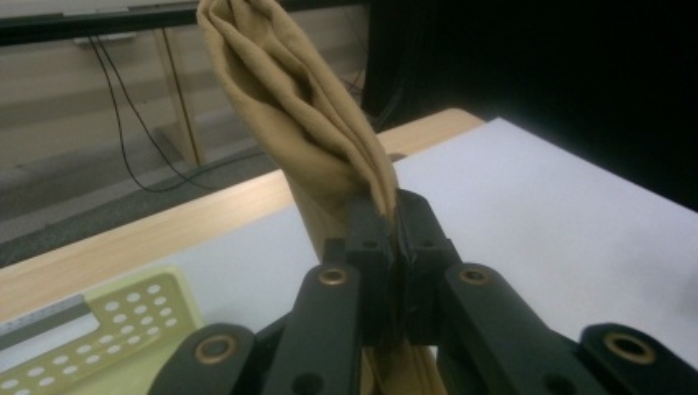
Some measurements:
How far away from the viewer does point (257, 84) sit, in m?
0.114 m

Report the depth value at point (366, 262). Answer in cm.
7.9 cm

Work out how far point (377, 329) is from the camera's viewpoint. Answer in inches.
3.2 in

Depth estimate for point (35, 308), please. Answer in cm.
35.9 cm

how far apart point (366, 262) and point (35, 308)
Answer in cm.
43.8 cm

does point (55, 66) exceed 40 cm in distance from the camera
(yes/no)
yes

